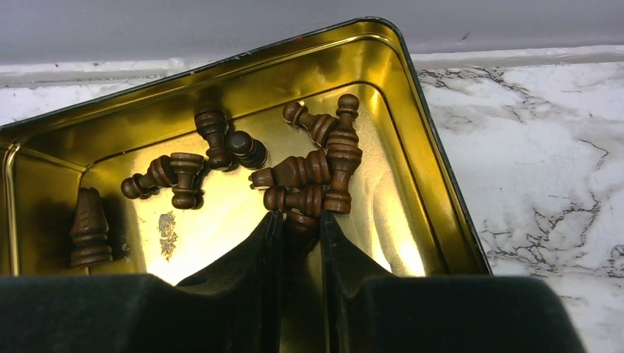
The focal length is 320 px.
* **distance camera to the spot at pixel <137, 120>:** 0.15 metres
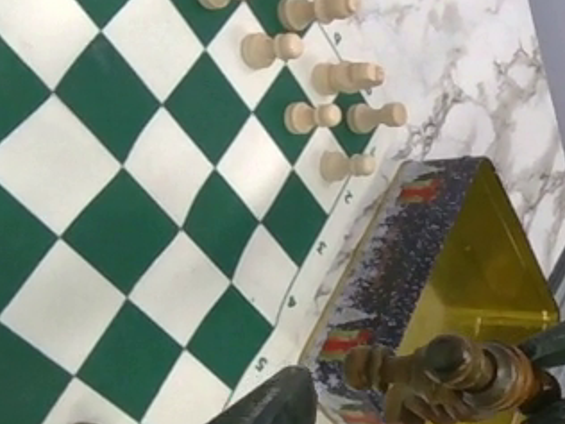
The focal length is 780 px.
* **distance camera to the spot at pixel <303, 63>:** 0.42 metres
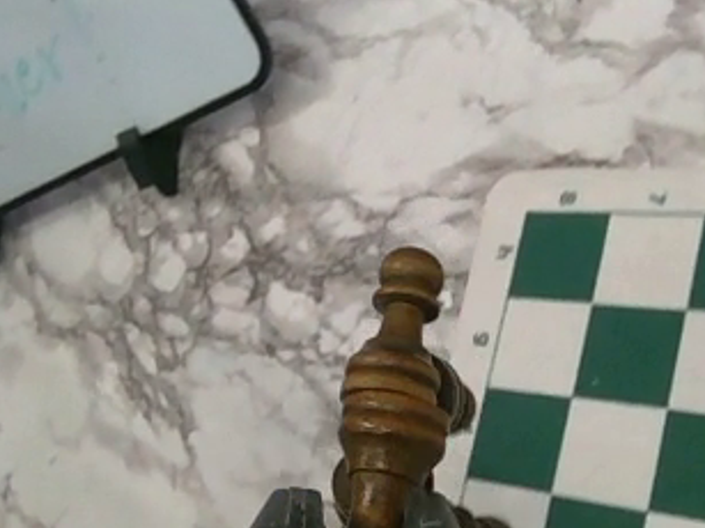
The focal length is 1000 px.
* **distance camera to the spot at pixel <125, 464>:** 0.49 metres
